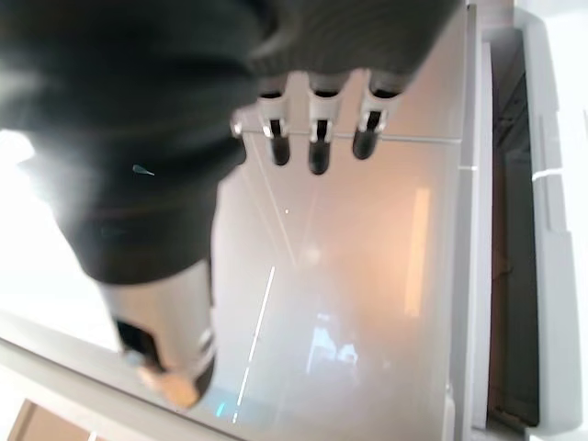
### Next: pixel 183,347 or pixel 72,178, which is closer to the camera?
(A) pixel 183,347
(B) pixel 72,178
B

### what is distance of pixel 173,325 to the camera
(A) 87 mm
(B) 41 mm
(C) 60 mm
A

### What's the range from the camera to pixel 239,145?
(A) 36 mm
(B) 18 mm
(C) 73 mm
C

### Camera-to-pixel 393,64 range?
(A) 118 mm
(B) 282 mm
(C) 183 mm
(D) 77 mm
D

